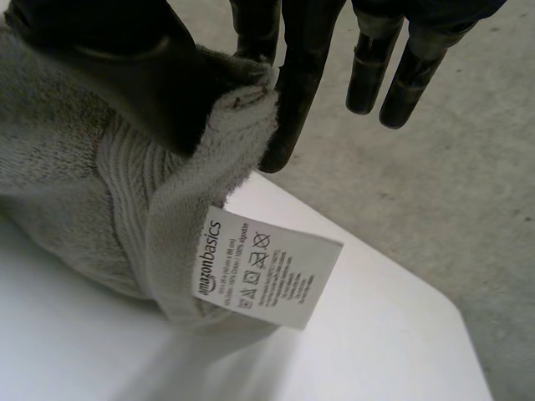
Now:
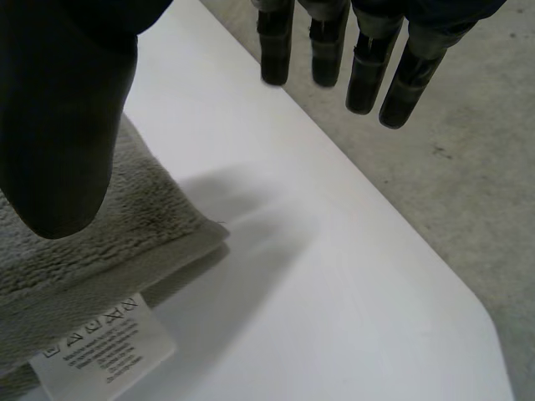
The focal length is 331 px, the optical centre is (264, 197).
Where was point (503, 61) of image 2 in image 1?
[406, 130]
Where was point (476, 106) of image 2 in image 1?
[398, 161]
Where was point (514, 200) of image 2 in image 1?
[444, 219]
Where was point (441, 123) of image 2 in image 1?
[380, 177]
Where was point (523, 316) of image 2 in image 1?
[478, 298]
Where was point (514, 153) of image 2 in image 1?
[433, 187]
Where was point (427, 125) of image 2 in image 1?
[371, 180]
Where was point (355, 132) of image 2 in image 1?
[322, 195]
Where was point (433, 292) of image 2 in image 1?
[407, 300]
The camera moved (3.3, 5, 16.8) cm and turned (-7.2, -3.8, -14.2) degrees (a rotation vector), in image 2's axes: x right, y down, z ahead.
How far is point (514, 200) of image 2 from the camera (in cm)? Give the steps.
Same point in image 1: (444, 219)
Lens distortion: small
Corrected for the turn = (444, 219) rotated by (7.2, 3.8, 14.2) degrees = (465, 225)
Disparity in x = 465 - 514 = -49 px
Pixels from centre = 465 - 264 = 201 px
Depth = (focal length × move right - pixels from centre × move ahead) / disparity = (331 × 3.3 - 201 × 16.8) / (-49) = (1092.3 - 3376.8) / (-49) = -2284.5 / (-49) = 46.6 cm
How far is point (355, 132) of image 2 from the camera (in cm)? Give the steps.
Same point in image 1: (322, 195)
Lens distortion: small
Corrected for the turn = (322, 195) rotated by (7.2, 3.8, 14.2) degrees = (349, 171)
Disparity in y = 171 - 132 = 39 px
Pixels from centre = 171 - 197 = -26 px
Depth = (focal length × move down - pixels from centre × move ahead) / disparity = (331 × 5 - (-26) × 16.8) / 39 = (1655 - (-436.8)) / 39 = 2091.8 / 39 = 53.6 cm
